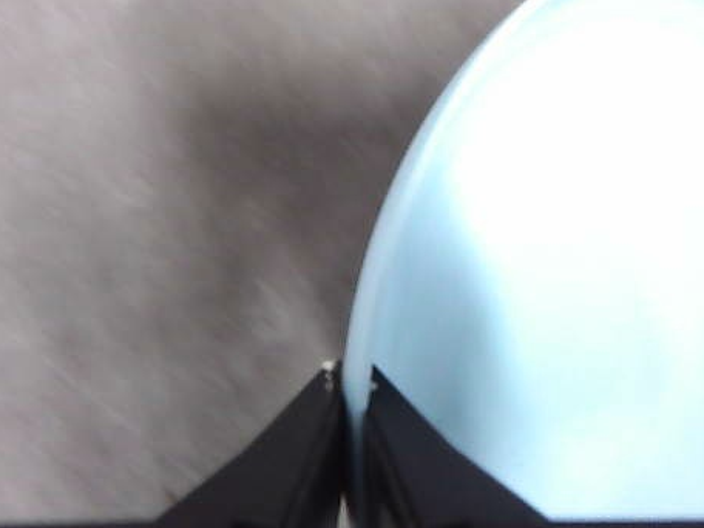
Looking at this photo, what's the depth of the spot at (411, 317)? About 15.2 cm from the camera.
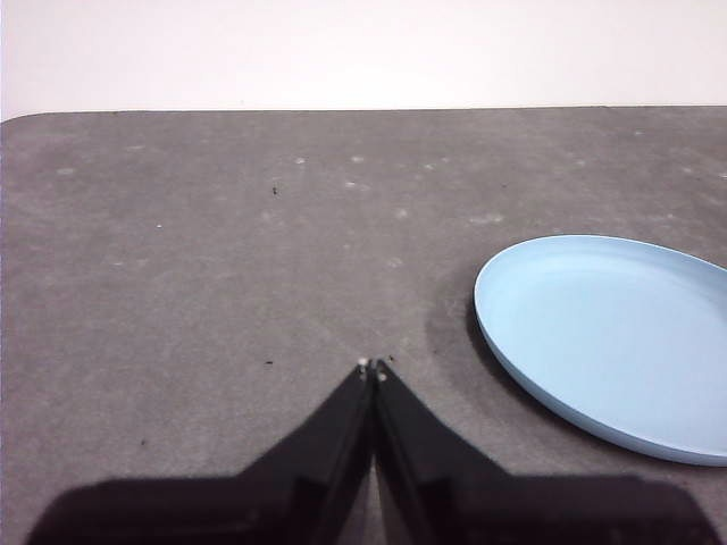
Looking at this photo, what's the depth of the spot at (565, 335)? About 33.0 cm from the camera.
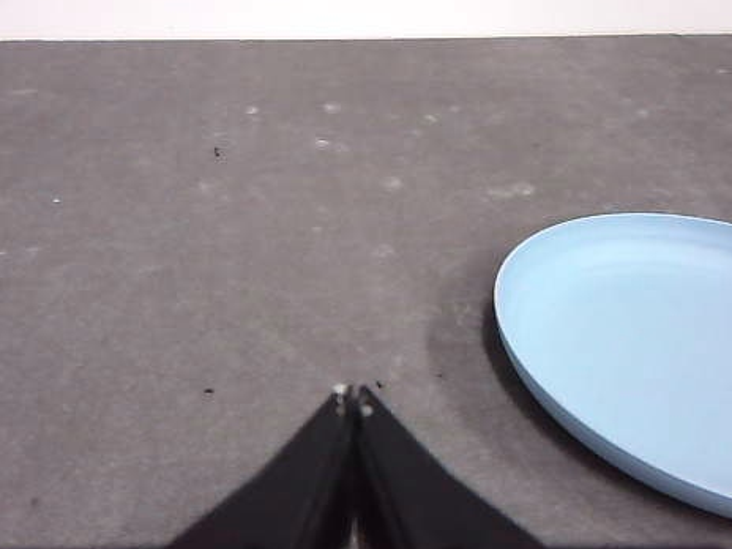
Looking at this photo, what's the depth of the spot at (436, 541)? About 8.0 cm from the camera.
